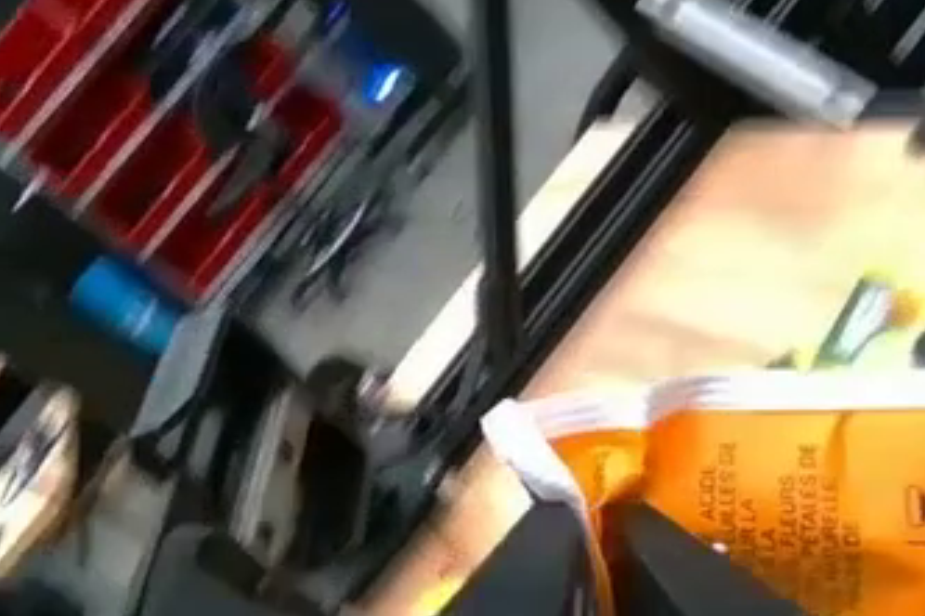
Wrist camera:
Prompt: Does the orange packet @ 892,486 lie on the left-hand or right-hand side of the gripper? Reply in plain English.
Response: To center on the orange packet @ 892,486, the arm must translate right.

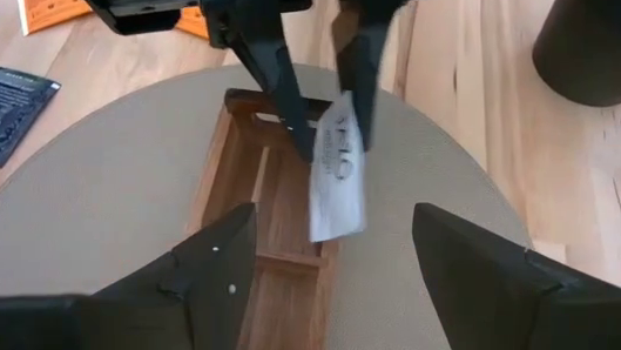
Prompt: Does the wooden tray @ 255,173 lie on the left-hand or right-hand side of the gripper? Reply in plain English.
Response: To center on the wooden tray @ 255,173, the arm must translate left.

